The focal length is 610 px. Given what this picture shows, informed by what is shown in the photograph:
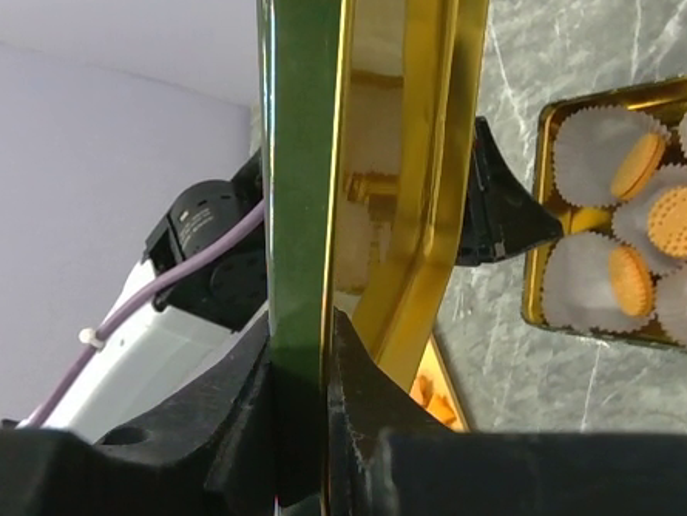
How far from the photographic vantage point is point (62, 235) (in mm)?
893

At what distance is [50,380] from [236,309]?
0.618 m

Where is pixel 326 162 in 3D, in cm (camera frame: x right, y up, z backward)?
(-0.3, 1.4, -8.9)

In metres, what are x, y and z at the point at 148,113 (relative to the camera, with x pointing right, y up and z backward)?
(-0.329, 0.244, -1.009)

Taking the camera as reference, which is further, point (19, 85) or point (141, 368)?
point (19, 85)

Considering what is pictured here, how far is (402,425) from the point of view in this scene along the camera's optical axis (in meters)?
0.079

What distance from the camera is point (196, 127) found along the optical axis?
105.2cm

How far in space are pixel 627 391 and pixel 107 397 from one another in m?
0.354

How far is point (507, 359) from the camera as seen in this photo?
1.750 ft

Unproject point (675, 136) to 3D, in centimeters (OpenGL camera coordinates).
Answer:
(22.3, 8.2, -41.0)

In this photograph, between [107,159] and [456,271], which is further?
[107,159]

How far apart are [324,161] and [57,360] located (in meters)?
0.881

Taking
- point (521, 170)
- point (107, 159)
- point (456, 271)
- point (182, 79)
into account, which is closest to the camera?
point (521, 170)

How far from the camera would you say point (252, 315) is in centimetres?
36.2

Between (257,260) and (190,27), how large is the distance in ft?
2.163

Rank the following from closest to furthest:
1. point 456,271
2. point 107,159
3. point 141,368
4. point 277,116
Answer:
point 277,116
point 141,368
point 456,271
point 107,159

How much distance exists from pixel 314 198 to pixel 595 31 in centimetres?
48.7

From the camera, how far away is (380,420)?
0.263ft

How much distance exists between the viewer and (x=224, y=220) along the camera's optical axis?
342 millimetres

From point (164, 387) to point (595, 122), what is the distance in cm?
35.8

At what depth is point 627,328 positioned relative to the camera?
0.429 meters

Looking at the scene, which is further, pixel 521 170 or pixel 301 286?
pixel 521 170

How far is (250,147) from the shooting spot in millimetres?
1084
